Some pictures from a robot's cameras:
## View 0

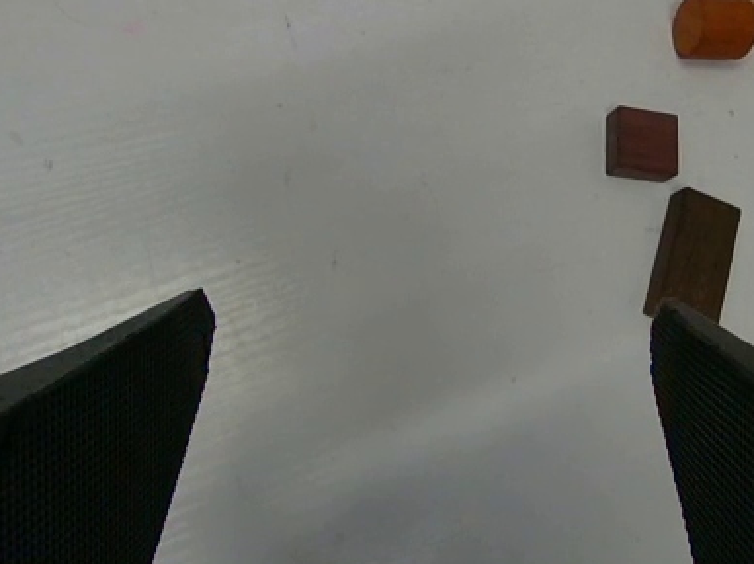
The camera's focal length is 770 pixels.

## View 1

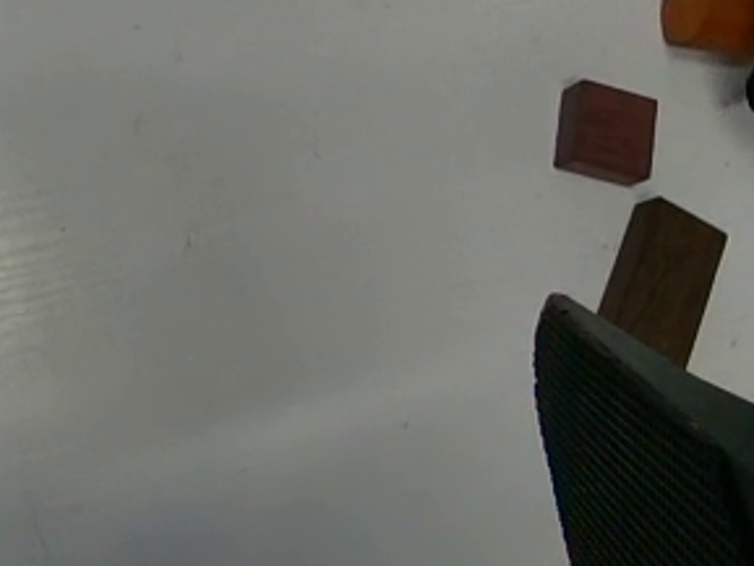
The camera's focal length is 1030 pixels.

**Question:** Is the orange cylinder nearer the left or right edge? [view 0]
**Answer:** right

